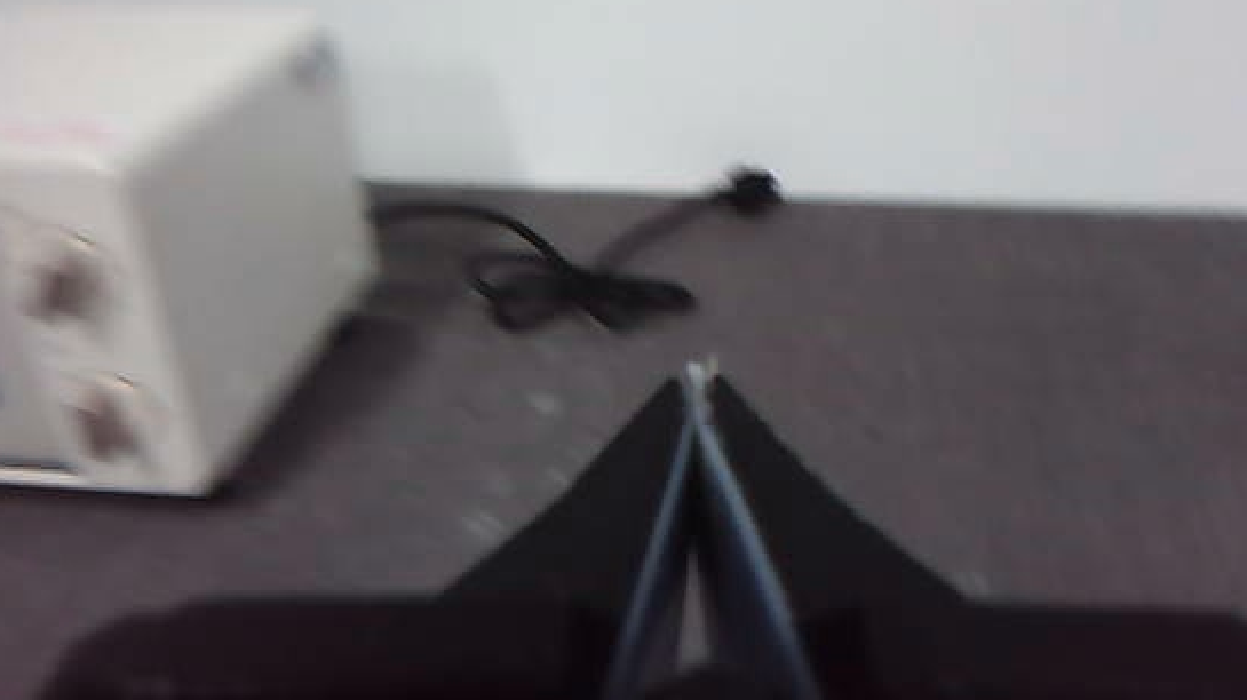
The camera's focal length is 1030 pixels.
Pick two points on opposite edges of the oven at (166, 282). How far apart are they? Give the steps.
Physical size ≈ 26.2 cm
Opposite edges: (161, 494), (174, 9)
Size in the image = √((174 − 161)² + (494 − 9)²) = 485 px
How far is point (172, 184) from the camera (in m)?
0.448
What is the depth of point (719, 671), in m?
0.114
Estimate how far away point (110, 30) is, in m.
0.556
